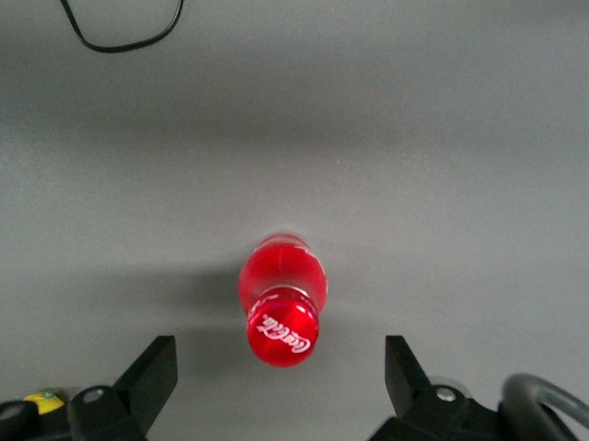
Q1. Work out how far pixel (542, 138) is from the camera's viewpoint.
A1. about 322mm

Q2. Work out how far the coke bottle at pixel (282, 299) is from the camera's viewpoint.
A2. about 143mm

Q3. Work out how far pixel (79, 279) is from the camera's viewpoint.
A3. about 298mm

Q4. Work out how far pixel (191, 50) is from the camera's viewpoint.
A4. about 301mm

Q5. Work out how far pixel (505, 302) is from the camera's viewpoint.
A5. about 324mm

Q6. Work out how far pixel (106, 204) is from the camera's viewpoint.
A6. about 299mm

